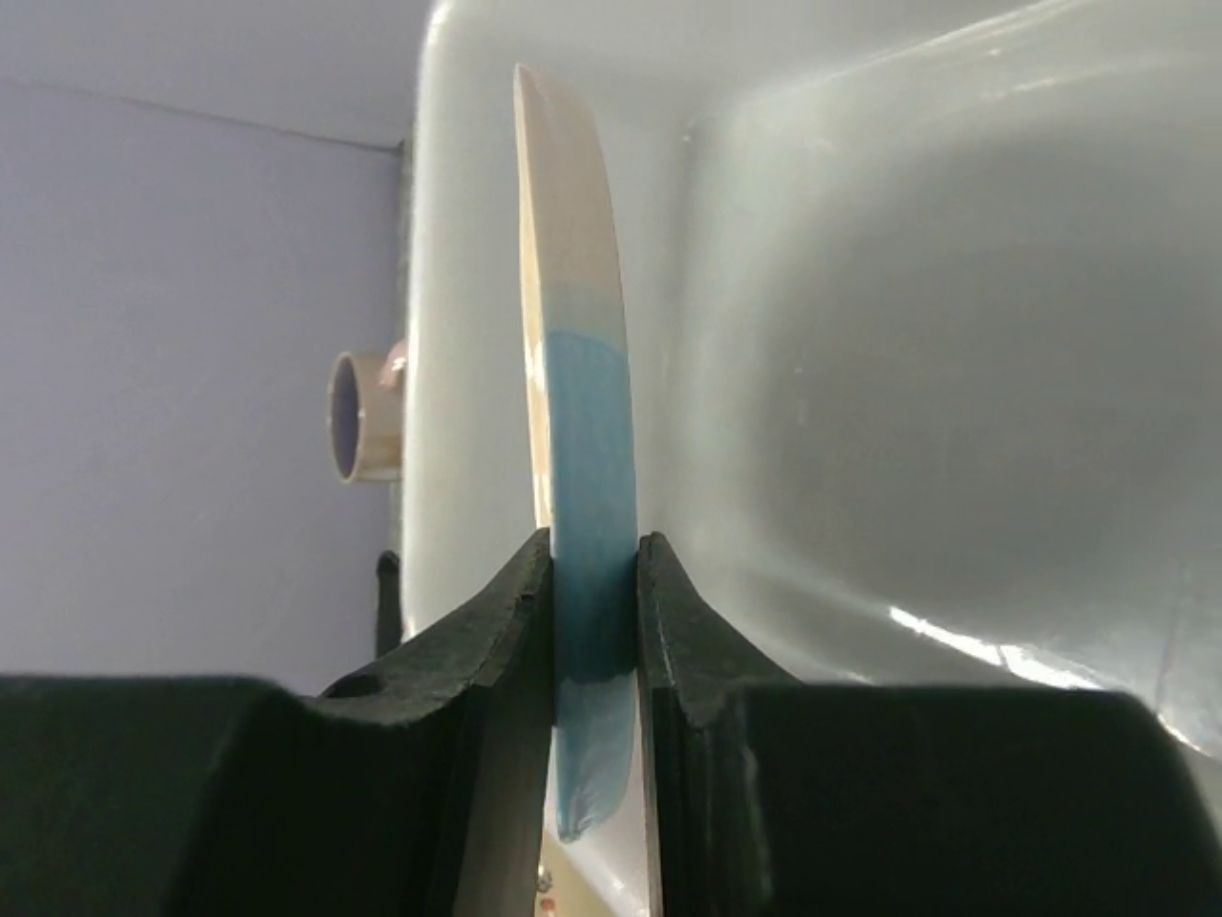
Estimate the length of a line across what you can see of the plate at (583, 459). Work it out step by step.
Actual size ~ 13.8 cm
Edges: (558, 86), (606, 818)
Size in the image = sqrt((606 - 558)**2 + (818 - 86)**2) = 734 px
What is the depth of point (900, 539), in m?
0.272
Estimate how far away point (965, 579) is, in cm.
25.1
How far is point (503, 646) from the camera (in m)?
0.088
